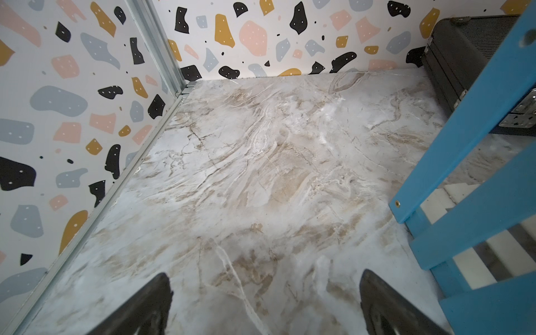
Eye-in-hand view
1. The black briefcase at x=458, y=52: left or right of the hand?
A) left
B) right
B)
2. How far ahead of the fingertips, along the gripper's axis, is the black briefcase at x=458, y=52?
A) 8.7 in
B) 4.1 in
A)
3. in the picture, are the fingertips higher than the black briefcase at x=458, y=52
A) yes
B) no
B)
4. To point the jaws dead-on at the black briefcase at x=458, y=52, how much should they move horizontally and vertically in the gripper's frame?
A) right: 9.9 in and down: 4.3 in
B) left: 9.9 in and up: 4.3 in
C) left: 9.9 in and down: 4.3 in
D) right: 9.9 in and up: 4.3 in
D)
